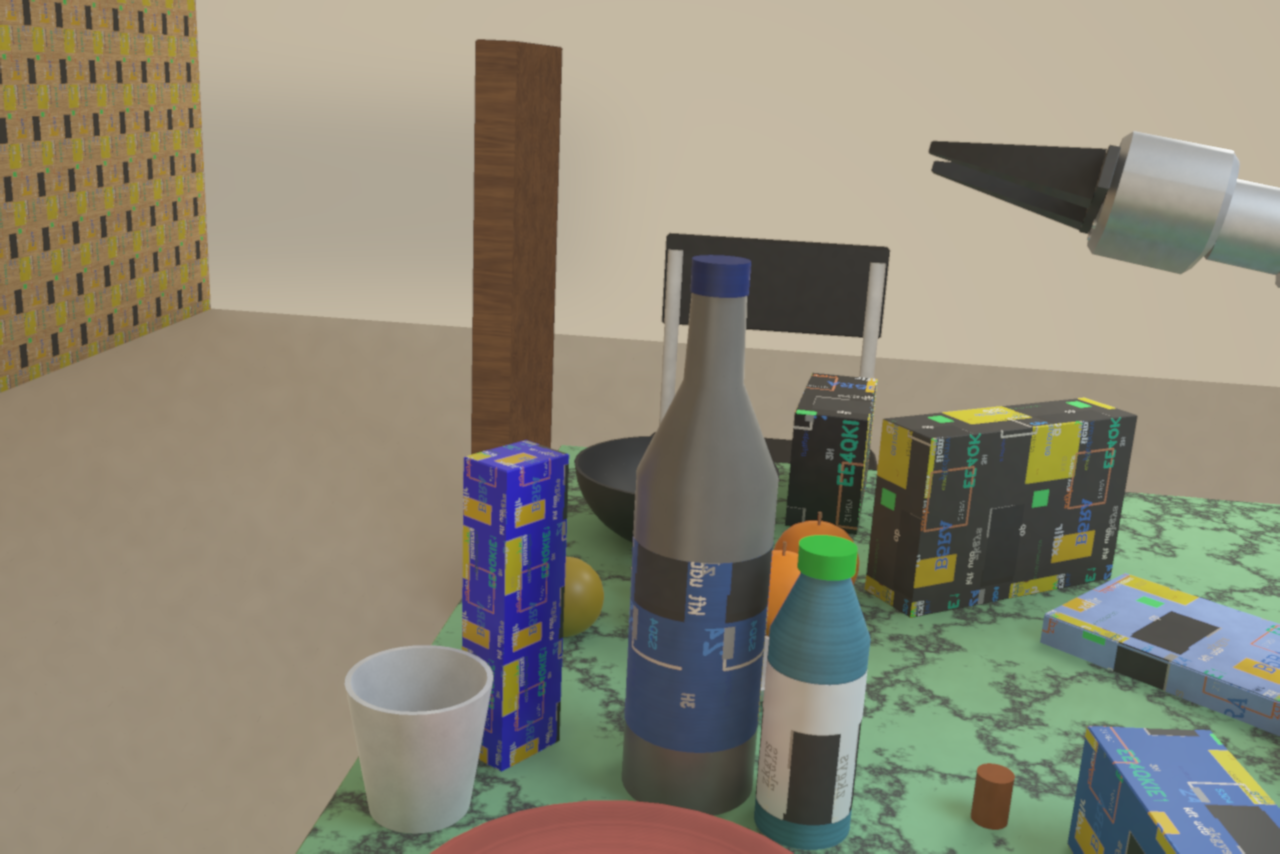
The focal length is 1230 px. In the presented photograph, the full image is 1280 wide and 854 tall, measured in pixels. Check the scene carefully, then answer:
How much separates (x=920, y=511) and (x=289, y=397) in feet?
11.936

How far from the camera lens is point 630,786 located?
2.272 feet

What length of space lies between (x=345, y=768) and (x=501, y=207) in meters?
1.035

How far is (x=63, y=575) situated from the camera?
2.754 m

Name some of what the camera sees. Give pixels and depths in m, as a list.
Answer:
- bottle (813, 702): 0.629 m
- box (831, 451): 1.093 m

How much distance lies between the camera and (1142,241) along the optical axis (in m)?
0.638

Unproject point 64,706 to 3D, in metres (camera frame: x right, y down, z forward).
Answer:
(-1.032, 0.501, 2.212)

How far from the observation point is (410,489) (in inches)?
134.40

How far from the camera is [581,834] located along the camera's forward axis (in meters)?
0.632

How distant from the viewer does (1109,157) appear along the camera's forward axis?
61.7 cm

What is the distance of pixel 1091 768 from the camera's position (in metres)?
0.639

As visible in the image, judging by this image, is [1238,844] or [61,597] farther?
[61,597]

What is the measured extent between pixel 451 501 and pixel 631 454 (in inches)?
89.00

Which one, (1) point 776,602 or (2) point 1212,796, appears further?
(1) point 776,602

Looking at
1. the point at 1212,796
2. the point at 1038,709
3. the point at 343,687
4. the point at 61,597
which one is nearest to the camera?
the point at 1212,796

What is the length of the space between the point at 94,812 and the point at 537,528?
1553 millimetres

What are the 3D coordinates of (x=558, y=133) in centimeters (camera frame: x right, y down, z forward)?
(-17.7, -63.6, 267.4)

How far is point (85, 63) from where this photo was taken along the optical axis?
176.76 inches
